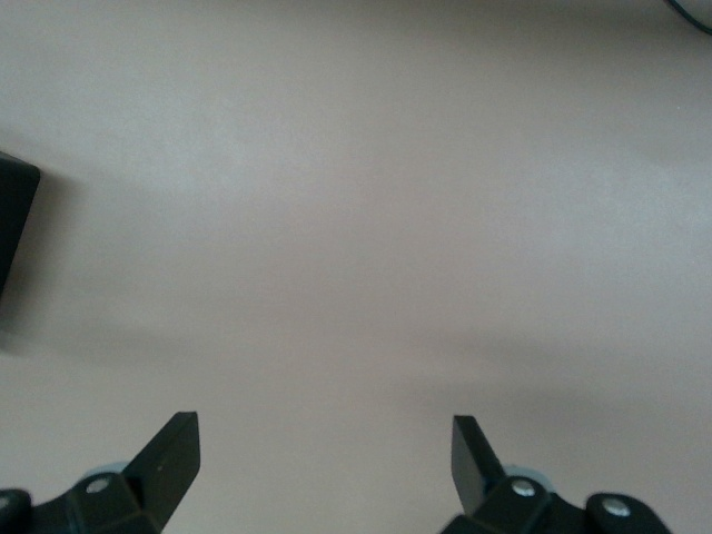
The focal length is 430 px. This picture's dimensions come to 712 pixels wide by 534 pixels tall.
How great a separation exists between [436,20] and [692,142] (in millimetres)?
353

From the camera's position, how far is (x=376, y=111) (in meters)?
0.535

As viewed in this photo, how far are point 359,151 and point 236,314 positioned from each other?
26.1 centimetres

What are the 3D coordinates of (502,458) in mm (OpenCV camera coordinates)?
(189, 251, 565)

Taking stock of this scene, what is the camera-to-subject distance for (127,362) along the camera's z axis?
565 mm

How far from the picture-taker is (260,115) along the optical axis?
0.537m

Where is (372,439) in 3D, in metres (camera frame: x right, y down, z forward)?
(0.018, 0.226, 0.567)

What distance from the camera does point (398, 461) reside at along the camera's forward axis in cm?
56.8

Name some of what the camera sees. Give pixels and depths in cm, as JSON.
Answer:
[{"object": "tray", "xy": [13, 223], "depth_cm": 52.7}]

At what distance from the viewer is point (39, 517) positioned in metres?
0.101

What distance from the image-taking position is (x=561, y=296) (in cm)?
55.0

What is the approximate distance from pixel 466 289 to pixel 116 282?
0.454m

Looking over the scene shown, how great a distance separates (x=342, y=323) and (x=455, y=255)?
0.554ft

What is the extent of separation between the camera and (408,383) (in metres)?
0.561

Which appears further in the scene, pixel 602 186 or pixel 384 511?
pixel 384 511

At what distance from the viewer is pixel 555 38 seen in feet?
1.721
